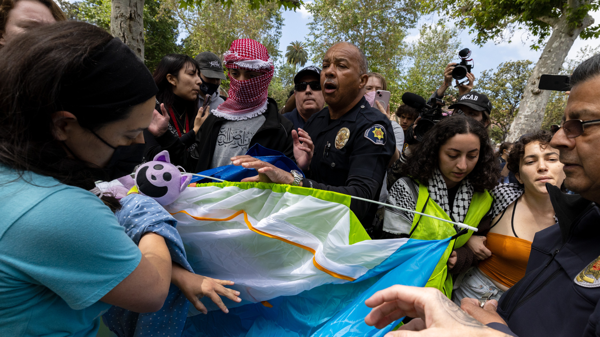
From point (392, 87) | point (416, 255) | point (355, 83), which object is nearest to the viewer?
point (416, 255)

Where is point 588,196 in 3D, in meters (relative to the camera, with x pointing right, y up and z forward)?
(1.09, -0.11, 1.17)

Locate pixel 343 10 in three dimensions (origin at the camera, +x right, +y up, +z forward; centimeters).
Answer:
(284, 1028, 2009)

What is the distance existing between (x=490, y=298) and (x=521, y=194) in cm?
79

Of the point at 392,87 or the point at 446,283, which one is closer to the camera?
the point at 446,283

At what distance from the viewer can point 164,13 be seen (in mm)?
17312

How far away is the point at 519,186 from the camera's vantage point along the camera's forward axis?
233cm

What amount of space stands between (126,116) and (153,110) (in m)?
0.12

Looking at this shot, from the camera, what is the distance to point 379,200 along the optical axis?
2387 mm

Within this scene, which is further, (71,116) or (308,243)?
(308,243)

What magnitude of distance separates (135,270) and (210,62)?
161 inches

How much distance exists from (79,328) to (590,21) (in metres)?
10.9

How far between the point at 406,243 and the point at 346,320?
18.8 inches

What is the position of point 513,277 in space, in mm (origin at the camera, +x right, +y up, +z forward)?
(1407, -720, 2035)

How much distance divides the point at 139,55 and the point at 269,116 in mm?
2709

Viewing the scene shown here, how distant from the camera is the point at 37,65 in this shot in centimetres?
92

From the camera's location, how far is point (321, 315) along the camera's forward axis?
1.65 metres

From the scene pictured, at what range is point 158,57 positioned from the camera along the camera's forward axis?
56.7 ft

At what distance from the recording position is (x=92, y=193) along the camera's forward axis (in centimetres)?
104

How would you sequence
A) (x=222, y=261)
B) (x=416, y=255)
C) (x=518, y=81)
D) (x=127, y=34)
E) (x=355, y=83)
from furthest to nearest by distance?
(x=518, y=81) > (x=127, y=34) > (x=355, y=83) > (x=222, y=261) > (x=416, y=255)

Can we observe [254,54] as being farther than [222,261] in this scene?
Yes

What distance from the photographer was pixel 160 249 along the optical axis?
131 cm

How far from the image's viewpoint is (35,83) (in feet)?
3.00
